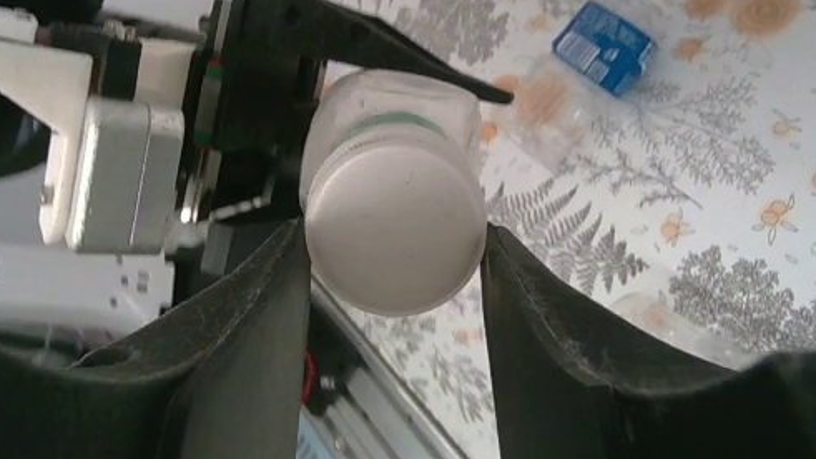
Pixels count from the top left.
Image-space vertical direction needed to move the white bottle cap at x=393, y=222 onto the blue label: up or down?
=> Up.
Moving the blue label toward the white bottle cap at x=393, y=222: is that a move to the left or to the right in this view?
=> Left.
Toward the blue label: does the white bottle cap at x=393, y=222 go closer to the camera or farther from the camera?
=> Farther.
